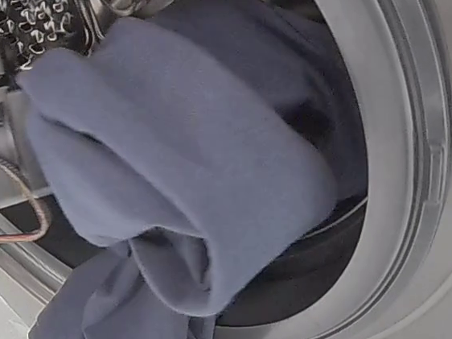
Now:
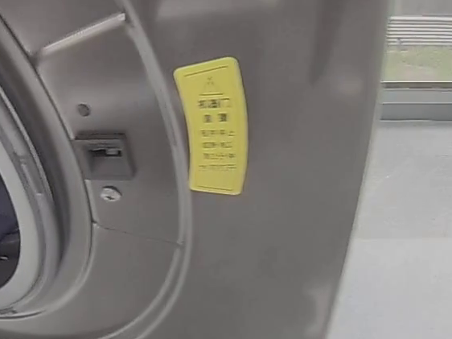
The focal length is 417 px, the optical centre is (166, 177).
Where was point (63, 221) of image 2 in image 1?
[434, 248]
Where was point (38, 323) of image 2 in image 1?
out of view
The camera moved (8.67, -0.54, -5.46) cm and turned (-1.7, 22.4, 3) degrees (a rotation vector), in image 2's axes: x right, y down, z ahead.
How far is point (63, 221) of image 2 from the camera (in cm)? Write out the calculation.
Match in image 1: (434, 248)
Lens distortion: too large to triangulate
Depth by eye ≈ 20.2 cm
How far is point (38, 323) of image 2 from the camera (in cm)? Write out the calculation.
Match in image 1: out of view, so can't triangulate
Depth by eye ≈ 29.5 cm
